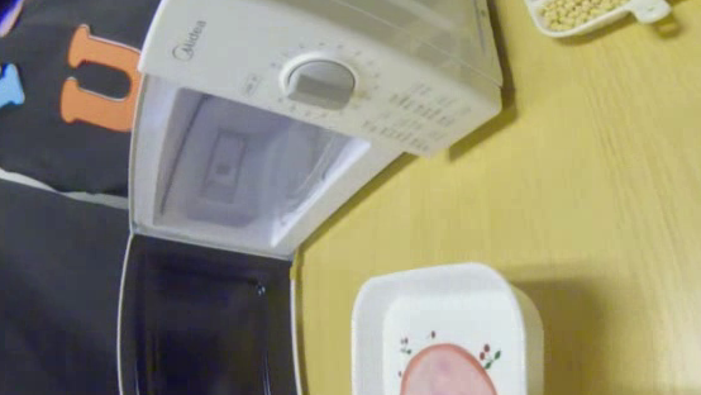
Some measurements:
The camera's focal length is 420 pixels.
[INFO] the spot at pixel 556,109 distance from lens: 22.4 cm
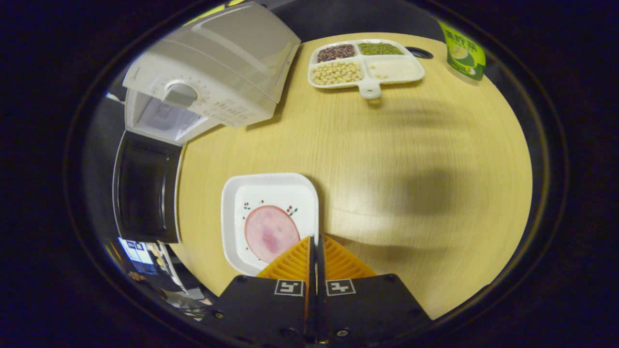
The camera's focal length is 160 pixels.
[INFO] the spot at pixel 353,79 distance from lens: 13.6 cm
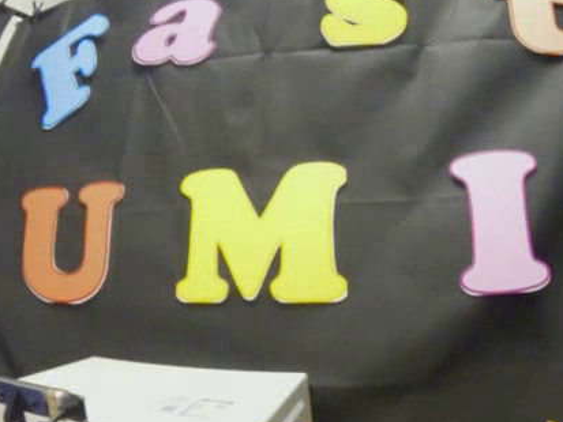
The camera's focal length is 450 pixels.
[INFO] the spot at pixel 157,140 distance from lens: 91.0 cm
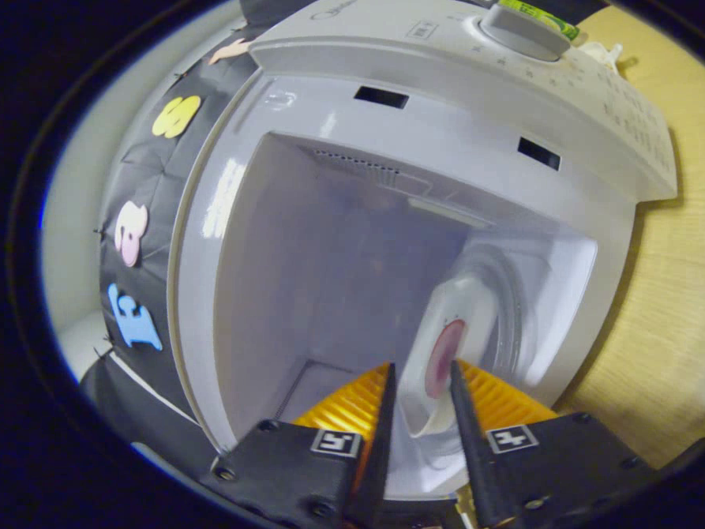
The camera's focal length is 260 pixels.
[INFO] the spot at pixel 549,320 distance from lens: 11.2 cm
